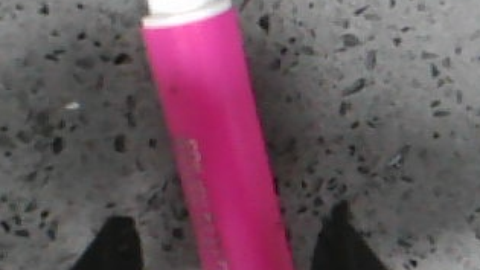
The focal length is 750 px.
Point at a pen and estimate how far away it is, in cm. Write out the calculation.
Location: (209, 167)
Edges: (193, 230), (279, 210)
Size in pixels = sqrt((279 - 193)^2 + (230 - 210)^2) = 88 px
Actual size: about 1.5 cm
Distance = focal length * actual size / size in pixels = 750 * 1.5 / 88 = 12.8 cm
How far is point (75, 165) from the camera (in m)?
0.131
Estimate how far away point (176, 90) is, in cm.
12.1
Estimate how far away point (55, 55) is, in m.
0.128
